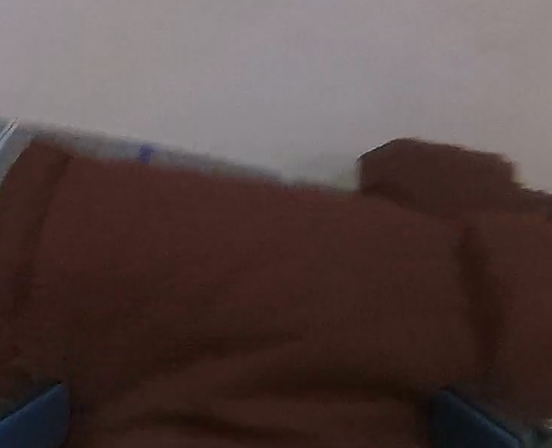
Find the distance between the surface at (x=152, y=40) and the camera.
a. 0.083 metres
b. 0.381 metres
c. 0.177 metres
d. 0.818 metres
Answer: b. 0.381 metres
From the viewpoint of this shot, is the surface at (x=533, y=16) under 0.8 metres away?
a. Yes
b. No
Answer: a. Yes
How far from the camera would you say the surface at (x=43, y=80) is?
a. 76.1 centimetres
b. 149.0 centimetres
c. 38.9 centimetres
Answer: c. 38.9 centimetres
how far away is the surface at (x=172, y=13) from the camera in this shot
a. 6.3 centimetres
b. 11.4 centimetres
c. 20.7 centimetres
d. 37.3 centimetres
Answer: d. 37.3 centimetres
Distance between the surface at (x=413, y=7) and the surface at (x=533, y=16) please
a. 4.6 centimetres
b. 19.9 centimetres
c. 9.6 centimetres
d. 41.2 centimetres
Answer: c. 9.6 centimetres
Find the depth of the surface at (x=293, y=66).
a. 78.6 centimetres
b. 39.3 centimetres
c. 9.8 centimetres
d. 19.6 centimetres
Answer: b. 39.3 centimetres
